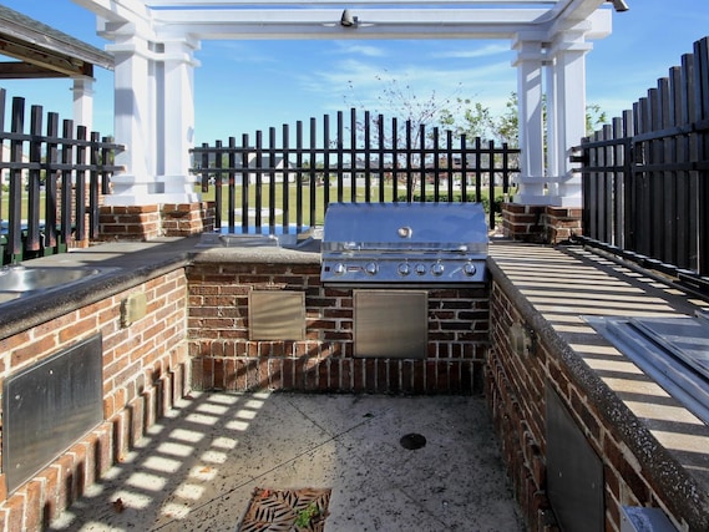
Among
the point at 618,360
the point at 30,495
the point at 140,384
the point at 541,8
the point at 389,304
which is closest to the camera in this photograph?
the point at 618,360

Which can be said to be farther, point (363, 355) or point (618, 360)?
point (363, 355)

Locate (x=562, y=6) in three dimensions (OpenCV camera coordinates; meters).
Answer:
(1.77, -2.20, 4.28)

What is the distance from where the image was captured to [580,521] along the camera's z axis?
1.68m

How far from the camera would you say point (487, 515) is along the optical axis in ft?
8.01

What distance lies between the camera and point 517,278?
294 cm

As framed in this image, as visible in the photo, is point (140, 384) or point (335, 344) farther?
point (335, 344)

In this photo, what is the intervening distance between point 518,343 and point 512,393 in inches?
20.5

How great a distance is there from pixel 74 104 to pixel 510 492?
255 inches

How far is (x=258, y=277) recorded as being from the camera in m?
3.92

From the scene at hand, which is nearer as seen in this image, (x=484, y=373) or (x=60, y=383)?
(x=60, y=383)

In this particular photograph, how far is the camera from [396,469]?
284cm

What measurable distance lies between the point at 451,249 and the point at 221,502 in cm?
220

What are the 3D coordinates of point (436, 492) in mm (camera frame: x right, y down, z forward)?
(429, 1182, 2623)

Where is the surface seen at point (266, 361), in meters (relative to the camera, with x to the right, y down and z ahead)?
(-0.70, 0.76, 3.96)

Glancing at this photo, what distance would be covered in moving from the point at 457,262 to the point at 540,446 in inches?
64.4

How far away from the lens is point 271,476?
2781mm

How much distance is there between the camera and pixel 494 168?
5068 millimetres

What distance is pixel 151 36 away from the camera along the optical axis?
4834 mm

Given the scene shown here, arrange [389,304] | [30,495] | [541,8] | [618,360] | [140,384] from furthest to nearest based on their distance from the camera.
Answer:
[541,8], [389,304], [140,384], [30,495], [618,360]

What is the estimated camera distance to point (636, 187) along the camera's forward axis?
3303mm

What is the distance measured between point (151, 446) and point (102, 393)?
537 mm

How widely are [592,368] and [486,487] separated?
4.72 ft
